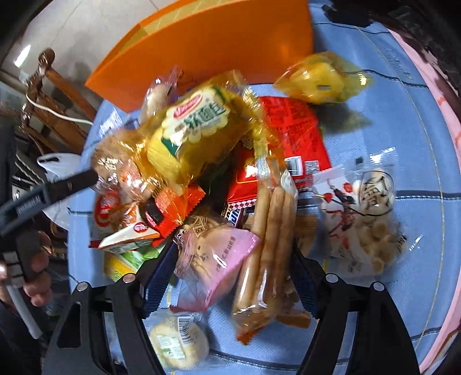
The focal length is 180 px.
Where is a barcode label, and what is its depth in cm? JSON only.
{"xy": [295, 161], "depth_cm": 11.8}
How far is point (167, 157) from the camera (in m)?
0.089
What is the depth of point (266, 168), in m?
0.116
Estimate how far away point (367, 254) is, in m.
0.088
